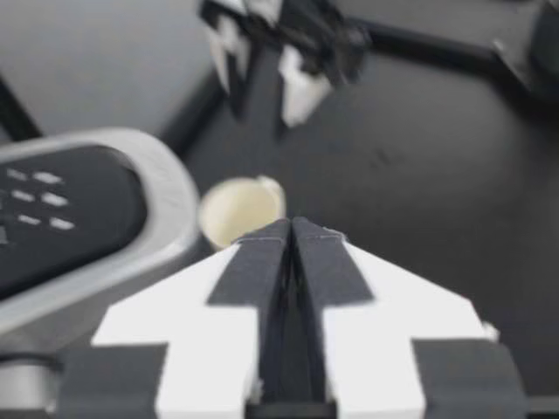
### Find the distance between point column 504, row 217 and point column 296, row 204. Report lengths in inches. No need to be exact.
Approx. 8 in.

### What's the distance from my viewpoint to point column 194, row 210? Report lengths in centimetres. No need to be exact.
Approx. 28 cm.

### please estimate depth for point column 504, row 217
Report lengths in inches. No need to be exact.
Approx. 22 in.

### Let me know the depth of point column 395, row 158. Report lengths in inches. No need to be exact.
Approx. 24 in.

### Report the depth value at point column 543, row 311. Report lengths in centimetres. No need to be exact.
Approx. 50 cm.

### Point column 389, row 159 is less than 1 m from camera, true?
Yes.

